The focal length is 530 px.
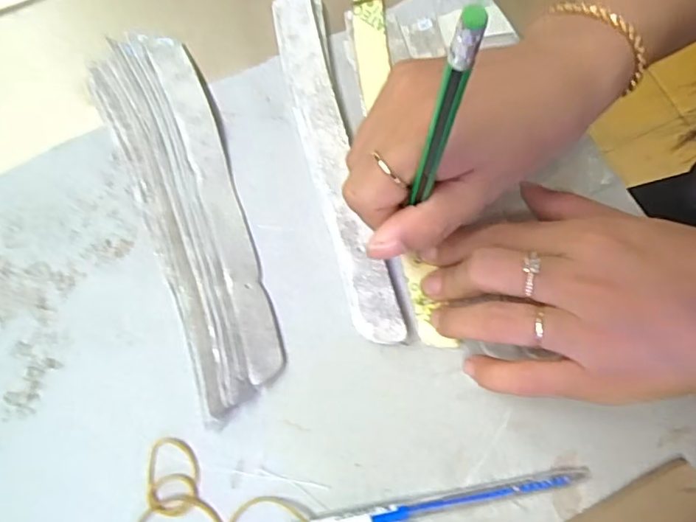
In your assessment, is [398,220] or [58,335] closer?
[398,220]

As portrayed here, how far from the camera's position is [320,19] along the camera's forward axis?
29.8cm

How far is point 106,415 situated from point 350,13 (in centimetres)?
24.8

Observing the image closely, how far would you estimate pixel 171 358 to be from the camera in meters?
0.257

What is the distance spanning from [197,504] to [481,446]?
13.4 cm

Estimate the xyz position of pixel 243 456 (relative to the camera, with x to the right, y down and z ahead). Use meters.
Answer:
(-0.048, 0.090, 0.245)

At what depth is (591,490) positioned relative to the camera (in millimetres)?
247

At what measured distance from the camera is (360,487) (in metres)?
0.244

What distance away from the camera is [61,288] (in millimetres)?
263

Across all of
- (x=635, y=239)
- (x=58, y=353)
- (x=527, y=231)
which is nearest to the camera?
(x=635, y=239)

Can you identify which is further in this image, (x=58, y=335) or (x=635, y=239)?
(x=58, y=335)

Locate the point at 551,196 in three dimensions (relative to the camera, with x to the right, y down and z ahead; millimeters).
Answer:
(99, -32, 260)

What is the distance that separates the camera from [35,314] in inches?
10.19

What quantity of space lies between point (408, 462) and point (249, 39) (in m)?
0.243

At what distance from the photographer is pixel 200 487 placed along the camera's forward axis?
24.2cm

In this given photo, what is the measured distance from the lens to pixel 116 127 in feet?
0.901

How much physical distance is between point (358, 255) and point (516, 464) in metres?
0.123

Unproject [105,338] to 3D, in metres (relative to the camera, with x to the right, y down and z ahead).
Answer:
(-0.117, 0.037, 0.256)

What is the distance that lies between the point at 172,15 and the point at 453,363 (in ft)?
0.809

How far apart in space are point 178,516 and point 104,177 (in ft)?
0.560

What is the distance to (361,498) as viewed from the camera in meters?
0.243

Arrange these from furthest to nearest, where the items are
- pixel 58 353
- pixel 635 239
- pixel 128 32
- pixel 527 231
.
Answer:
pixel 128 32
pixel 58 353
pixel 527 231
pixel 635 239

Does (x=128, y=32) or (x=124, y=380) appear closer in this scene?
(x=124, y=380)
